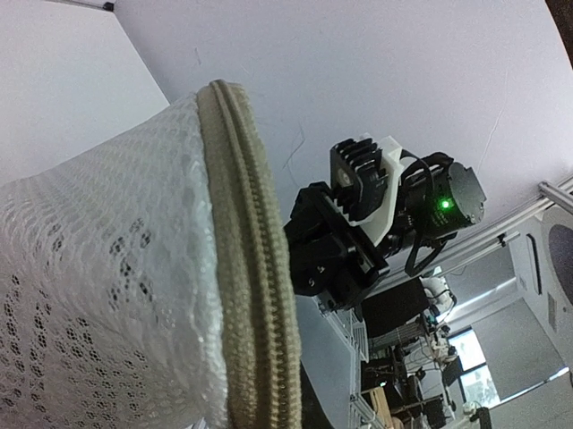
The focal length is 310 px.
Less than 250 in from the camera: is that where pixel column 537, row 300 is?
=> Yes.
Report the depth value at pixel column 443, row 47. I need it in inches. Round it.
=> Roughly 22 in.
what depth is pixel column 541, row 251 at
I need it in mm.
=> Roughly 3263 mm.
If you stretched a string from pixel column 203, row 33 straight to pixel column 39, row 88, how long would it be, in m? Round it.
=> Roughly 0.42 m.
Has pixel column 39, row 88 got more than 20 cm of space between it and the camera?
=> Yes.
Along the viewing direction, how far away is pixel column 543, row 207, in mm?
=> Roughly 605 mm.
